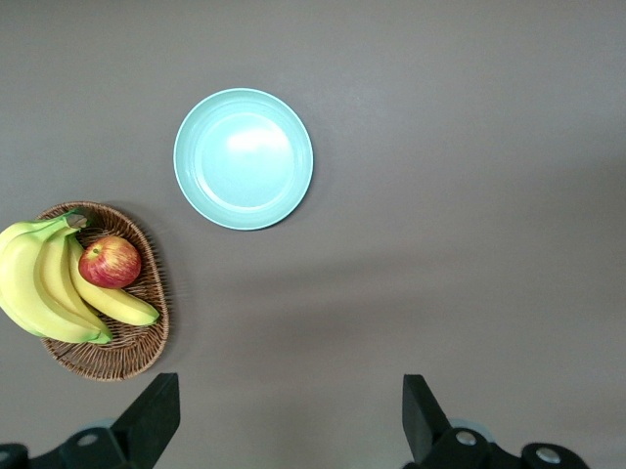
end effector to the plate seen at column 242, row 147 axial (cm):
40
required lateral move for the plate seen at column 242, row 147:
left
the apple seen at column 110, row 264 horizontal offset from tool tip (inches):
11 left
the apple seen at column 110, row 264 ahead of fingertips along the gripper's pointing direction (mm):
351
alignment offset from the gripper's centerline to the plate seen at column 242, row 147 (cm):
10 left, 16 up
